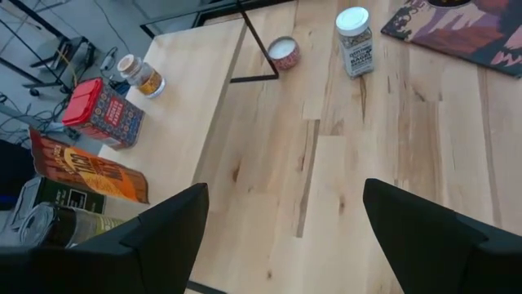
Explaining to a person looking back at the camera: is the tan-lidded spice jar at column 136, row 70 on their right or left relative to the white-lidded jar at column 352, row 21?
right
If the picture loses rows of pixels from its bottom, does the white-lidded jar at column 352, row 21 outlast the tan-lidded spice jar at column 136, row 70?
yes
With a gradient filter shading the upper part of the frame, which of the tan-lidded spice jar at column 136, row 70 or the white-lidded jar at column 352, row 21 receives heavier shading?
the white-lidded jar
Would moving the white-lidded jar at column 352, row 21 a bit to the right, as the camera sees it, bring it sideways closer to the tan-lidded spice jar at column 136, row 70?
no
